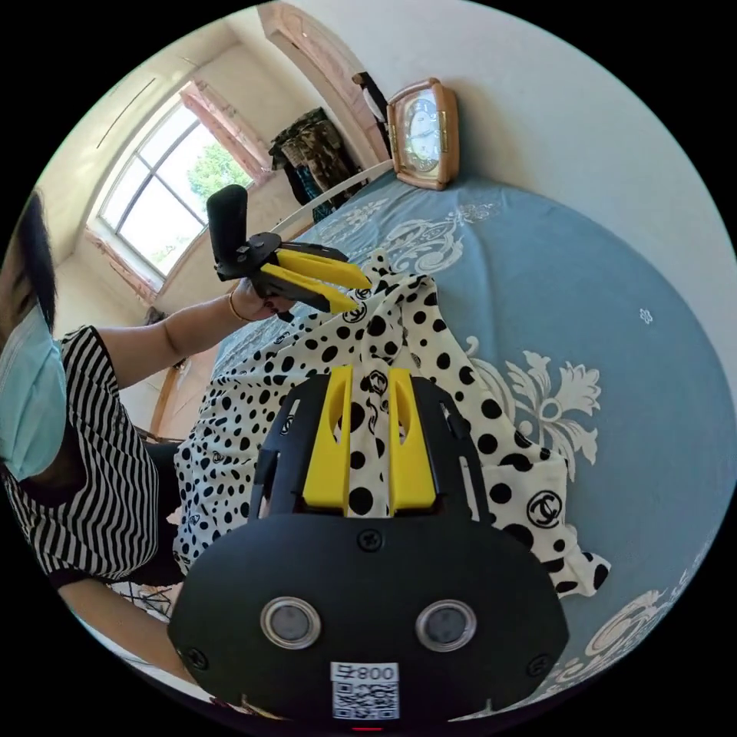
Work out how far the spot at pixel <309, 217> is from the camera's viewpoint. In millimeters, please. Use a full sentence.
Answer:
Looking through the camera, the spot at pixel <309, 217> is about 2373 millimeters away.
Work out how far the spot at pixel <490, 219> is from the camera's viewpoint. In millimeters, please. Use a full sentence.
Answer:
Looking through the camera, the spot at pixel <490, 219> is about 320 millimeters away.
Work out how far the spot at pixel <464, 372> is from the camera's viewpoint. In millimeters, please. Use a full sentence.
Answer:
Looking through the camera, the spot at pixel <464, 372> is about 218 millimeters away.
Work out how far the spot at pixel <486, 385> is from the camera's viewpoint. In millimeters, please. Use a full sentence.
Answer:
Looking through the camera, the spot at pixel <486, 385> is about 206 millimeters away.
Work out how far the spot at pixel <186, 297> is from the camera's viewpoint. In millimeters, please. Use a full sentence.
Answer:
Looking through the camera, the spot at pixel <186, 297> is about 2751 millimeters away.
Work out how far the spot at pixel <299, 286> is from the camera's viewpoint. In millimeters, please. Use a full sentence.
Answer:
Looking through the camera, the spot at pixel <299, 286> is about 185 millimeters away.
